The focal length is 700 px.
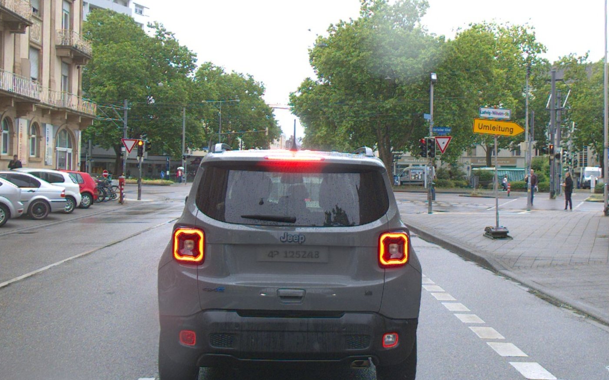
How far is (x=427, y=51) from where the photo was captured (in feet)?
233

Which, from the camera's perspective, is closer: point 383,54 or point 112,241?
point 112,241

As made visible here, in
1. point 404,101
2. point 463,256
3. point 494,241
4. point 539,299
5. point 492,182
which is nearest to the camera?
point 539,299

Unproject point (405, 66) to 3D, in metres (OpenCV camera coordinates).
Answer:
(10.12, -11.77, 69.71)

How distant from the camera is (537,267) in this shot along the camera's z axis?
11.6 metres

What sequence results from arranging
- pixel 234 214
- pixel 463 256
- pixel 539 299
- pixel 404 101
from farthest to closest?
pixel 404 101, pixel 463 256, pixel 539 299, pixel 234 214

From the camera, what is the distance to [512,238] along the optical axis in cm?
1594

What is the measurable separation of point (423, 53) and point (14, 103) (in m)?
45.0

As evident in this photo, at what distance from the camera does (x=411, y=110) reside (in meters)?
73.2

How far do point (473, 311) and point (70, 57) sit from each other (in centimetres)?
3833

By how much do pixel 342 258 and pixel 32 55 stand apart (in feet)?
123

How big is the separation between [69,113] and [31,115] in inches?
176

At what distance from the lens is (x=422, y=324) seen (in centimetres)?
445

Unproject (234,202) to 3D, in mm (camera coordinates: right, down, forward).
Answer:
(-440, 73, 4464)

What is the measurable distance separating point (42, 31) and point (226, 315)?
38.6 meters

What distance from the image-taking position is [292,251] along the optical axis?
173 inches

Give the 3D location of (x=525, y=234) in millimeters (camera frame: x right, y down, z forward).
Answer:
(5331, 1028, 16693)

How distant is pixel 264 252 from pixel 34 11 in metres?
38.7

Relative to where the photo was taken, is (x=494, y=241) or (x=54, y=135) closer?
(x=494, y=241)

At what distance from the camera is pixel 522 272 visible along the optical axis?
11.2 m

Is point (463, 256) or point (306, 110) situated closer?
point (463, 256)

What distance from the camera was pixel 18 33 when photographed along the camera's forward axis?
34726mm

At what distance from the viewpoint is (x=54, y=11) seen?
40.7 meters
